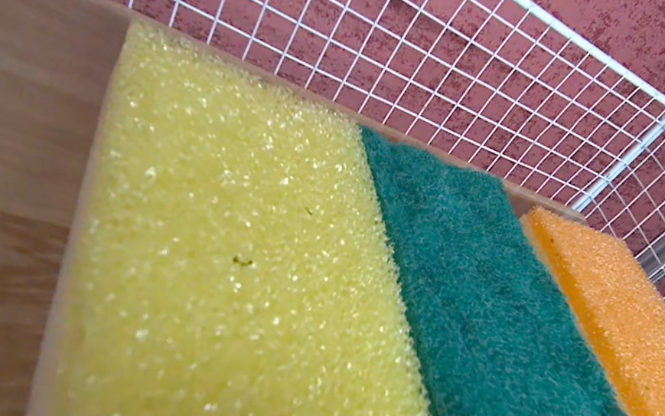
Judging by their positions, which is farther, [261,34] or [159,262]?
[261,34]

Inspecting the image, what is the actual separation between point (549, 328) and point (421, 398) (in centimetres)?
6.3

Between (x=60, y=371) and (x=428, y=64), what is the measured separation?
0.353m

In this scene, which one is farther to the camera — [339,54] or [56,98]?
[339,54]

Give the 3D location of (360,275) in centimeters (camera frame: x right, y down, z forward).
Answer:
(0.7, 1.5, 12.1)

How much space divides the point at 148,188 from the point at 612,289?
0.173 metres

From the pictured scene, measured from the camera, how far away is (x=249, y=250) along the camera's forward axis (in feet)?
0.359

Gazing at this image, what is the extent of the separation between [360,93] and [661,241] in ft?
1.662

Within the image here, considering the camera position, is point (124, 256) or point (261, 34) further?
point (261, 34)

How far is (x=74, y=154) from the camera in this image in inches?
5.22

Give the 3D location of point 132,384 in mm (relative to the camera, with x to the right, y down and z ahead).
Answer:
(-31, 26, 82)

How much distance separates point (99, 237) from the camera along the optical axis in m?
0.097

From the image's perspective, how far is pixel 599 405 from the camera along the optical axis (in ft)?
0.449

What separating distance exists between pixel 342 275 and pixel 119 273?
0.047 m

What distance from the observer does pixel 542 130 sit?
1.506ft

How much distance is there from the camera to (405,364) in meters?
0.111

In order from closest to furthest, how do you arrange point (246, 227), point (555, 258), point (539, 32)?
point (246, 227), point (555, 258), point (539, 32)

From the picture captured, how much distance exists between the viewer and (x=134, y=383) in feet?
0.267

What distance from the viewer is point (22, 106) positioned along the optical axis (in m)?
0.135

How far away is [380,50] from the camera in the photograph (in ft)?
1.232

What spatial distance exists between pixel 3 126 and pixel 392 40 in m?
0.285

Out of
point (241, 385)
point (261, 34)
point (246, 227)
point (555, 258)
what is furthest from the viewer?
point (261, 34)

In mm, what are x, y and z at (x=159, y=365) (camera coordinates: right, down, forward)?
(-28, 24, 85)
